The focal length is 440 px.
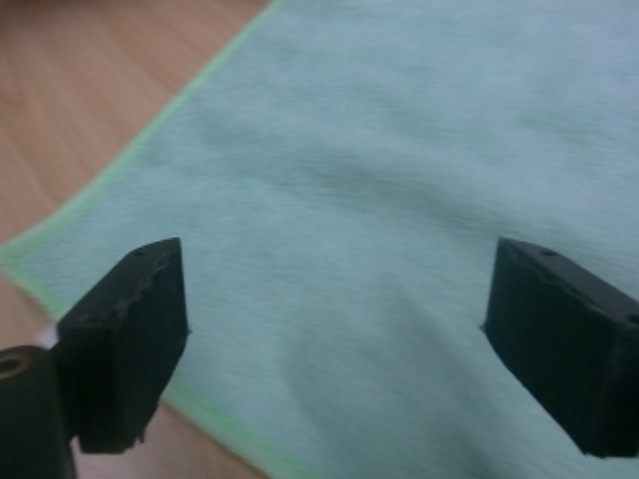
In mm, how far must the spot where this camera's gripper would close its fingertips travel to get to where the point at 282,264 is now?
38

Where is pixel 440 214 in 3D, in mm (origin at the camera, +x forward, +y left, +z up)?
(152, -42, 9)

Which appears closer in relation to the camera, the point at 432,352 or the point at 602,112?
the point at 432,352

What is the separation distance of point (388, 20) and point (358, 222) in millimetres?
108

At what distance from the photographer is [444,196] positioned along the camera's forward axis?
6.12 inches

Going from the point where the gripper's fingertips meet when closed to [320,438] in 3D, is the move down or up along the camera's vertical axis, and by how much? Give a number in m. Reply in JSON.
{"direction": "down", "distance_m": 0.050}

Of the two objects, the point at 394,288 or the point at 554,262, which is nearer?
the point at 554,262

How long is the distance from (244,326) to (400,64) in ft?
0.420

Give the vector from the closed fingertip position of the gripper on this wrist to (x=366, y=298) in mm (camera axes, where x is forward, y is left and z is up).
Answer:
(27, -11, -12)

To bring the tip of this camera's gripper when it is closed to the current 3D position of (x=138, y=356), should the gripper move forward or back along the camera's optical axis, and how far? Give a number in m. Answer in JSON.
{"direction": "back", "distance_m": 0.044}

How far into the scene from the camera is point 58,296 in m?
0.148

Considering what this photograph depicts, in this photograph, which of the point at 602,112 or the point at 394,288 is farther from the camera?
the point at 602,112

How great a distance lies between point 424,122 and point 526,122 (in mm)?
38

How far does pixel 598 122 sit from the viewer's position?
16.6 cm

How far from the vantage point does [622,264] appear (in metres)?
0.140

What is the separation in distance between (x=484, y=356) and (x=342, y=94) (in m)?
0.115

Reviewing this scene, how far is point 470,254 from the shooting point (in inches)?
5.70

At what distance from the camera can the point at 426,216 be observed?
152mm

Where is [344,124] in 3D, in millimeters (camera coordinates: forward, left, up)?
(174, -10, 46)

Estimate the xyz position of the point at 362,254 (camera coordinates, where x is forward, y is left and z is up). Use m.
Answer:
(0.147, -0.014, -0.005)

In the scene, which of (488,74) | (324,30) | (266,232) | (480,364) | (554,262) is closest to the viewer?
(554,262)

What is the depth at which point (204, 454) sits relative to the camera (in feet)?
0.400

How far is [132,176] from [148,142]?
1.7 cm

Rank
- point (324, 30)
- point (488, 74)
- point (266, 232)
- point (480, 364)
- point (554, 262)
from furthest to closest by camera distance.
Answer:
point (324, 30)
point (488, 74)
point (266, 232)
point (480, 364)
point (554, 262)

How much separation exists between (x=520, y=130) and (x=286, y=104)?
92 mm

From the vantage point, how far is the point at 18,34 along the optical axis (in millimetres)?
219

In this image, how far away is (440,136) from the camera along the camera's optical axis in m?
0.168
